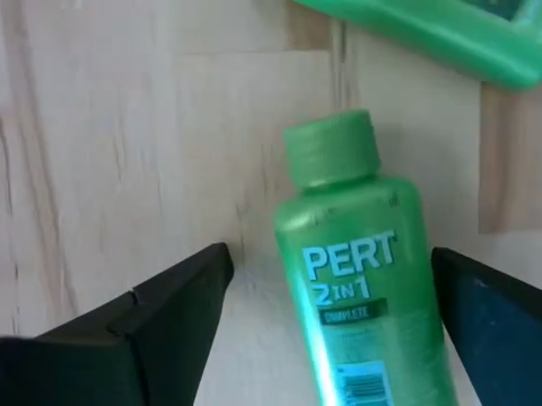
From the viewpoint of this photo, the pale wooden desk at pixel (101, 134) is 3.7 inches away.
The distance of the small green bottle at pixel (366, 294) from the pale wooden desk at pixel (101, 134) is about 3.0 inches.
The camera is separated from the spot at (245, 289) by 4.0 inches.
